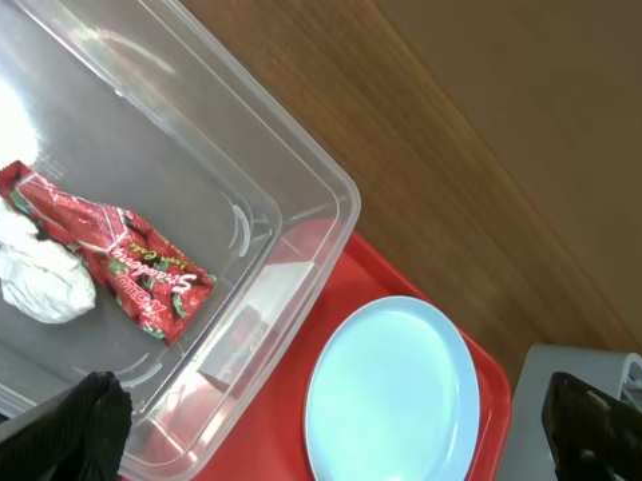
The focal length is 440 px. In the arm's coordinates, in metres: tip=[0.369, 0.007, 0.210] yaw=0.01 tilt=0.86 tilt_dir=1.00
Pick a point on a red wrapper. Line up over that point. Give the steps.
Red wrapper: pixel (138, 266)
Going straight down, the gripper lands at: (147, 359)
Error right in the picture ~ -0.013 m
Error up in the picture ~ 0.057 m
Picture right, in the arm's axes = (cos(yaw), sin(yaw)) = (cos(0.01), sin(0.01)) = (1.000, 0.010)
Picture up, in the arm's axes = (-sin(yaw), cos(yaw)) = (-0.010, 1.000)
Move = error right * picture right + error up * picture up = -0.013 * (1.000, 0.010) + 0.057 * (-0.010, 1.000) = (-0.014, 0.057) m
New position = tip + move = (0.369, 0.007) + (-0.014, 0.057) = (0.355, 0.064) m
Distance to move = sqrt((-0.014)**2 + 0.057**2) = 0.059 m
Lined up already (within 0.02 m)? 0.059 >= 0.02, so no
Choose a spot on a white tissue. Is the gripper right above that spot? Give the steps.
White tissue: pixel (48, 287)
Going straight down, the gripper lands at: (147, 359)
Error right in the picture ~ -0.058 m
Error up in the picture ~ 0.038 m
Picture right, in the arm's axes = (cos(yaw), sin(yaw)) = (cos(0.01), sin(0.01)) = (1.000, 0.010)
Picture up, in the arm's axes = (-sin(yaw), cos(yaw)) = (-0.010, 1.000)
Move = error right * picture right + error up * picture up = -0.058 * (1.000, 0.010) + 0.038 * (-0.010, 1.000) = (-0.058, 0.037) m
New position = tip + move = (0.369, 0.007) + (-0.058, 0.037) = (0.311, 0.044) m
Distance to move = sqrt((-0.058)**2 + 0.037**2) = 0.069 m
Lined up (within 0.02 m)? 0.069 >= 0.02, so no
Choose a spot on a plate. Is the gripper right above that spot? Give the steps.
Plate: pixel (391, 420)
Going straight down, the gripper lands at: (147, 359)
Error right in the picture ~ 0.200 m
Error up in the picture ~ -0.052 m
Picture right, in the arm's axes = (cos(yaw), sin(yaw)) = (cos(0.01), sin(0.01)) = (1.000, 0.010)
Picture up, in the arm's axes = (-sin(yaw), cos(yaw)) = (-0.010, 1.000)
Move = error right * picture right + error up * picture up = 0.200 * (1.000, 0.010) + (-0.052) * (-0.010, 1.000) = (0.201, -0.050) m
New position = tip + move = (0.369, 0.007) + (0.201, -0.050) = (0.570, -0.043) m
Distance to move = sqrt(0.201**2 + (-0.050)**2) = 0.207 m
Lined up (within 0.02 m)? 0.207 >= 0.02, so no
